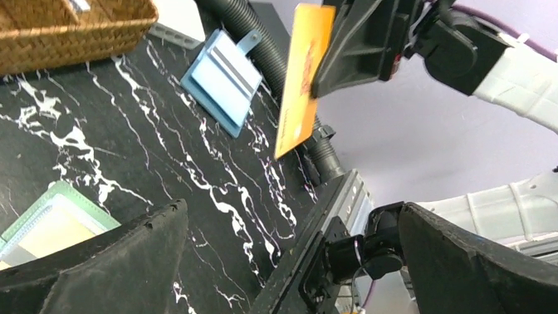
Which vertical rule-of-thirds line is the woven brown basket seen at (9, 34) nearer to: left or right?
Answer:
Left
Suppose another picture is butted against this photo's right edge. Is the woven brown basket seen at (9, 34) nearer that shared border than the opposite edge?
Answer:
No
